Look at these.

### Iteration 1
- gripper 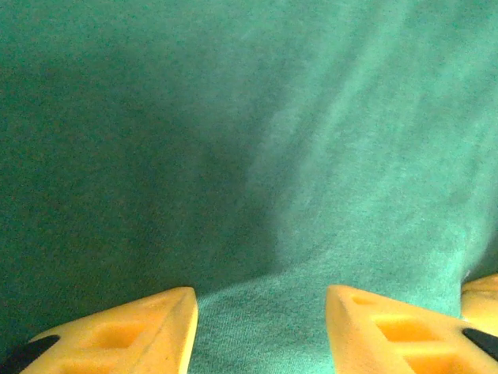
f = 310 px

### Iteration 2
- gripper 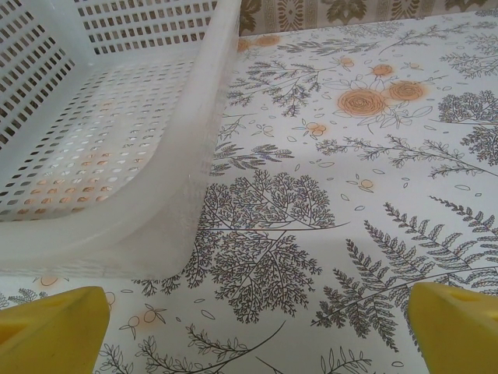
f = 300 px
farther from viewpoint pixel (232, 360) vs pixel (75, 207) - Pixel (75, 207)
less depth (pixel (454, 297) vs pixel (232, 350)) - Pixel (454, 297)
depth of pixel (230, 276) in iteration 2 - 176 millimeters
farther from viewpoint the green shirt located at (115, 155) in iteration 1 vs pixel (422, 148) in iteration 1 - Pixel (422, 148) in iteration 1
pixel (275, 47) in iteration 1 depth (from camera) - 101 millimeters
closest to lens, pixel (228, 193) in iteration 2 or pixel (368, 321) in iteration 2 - Pixel (368, 321) in iteration 2
